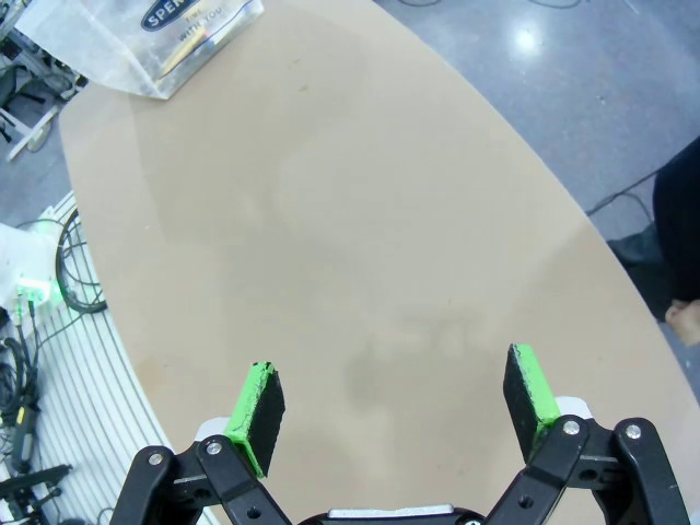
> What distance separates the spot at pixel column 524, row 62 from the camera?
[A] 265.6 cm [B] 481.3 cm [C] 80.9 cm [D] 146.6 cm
D
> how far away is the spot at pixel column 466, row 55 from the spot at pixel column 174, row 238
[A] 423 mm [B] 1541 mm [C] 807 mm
B
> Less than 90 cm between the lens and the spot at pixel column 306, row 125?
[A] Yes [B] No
A
